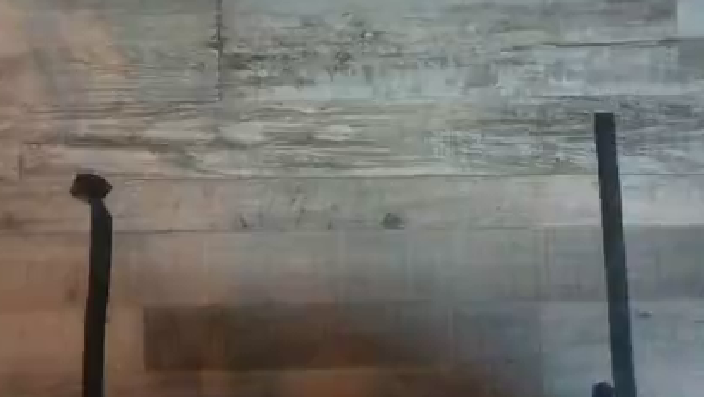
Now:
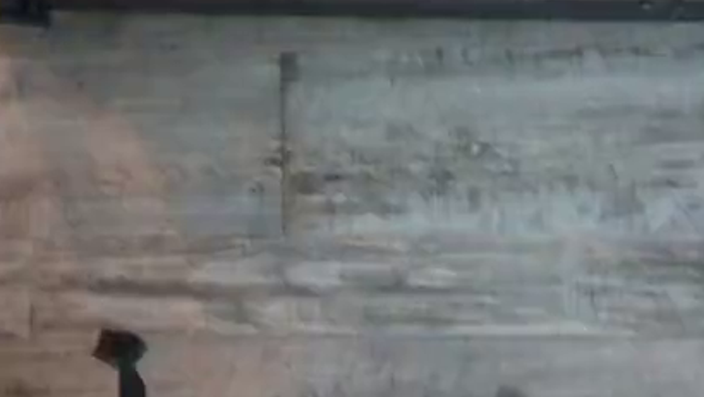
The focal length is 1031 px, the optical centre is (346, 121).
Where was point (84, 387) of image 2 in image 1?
[62, 218]
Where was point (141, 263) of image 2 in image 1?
[107, 123]
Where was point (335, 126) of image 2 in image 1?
[260, 17]
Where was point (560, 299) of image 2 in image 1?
[432, 149]
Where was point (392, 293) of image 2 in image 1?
[304, 145]
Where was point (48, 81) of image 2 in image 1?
out of view
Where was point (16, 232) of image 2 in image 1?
[6, 99]
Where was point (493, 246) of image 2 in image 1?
[382, 110]
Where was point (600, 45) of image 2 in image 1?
out of view
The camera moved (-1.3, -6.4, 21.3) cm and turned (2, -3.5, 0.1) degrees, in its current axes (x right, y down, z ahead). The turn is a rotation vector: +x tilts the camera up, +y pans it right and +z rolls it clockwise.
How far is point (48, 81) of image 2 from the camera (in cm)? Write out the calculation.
In image 1: out of view, so can't triangulate
Estimated depth ≈ 75.4 cm
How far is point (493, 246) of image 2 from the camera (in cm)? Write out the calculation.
In image 1: (382, 110)
Lens distortion: small
With the camera's turn undone = (382, 110) rotated by (-2, 3.5, -0.1) degrees = (445, 146)
Disparity in y = 146 - 246 = -100 px
Pixels from centre = 146 - 121 = 25 px
Depth = (focal length × move down - pixels from centre × move ahead) / disparity = (1031 × (-6.4) - 25 × 21.3) / (-100) = (-6598.4 - 532.5) / (-100) = -7130.9 / (-100) = 71.3 cm
